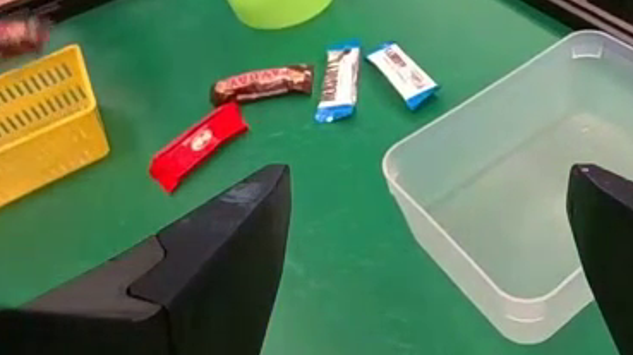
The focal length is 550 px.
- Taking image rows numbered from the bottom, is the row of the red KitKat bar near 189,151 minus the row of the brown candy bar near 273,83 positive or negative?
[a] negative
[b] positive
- a
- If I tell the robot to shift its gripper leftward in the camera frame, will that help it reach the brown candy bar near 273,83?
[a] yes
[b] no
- a
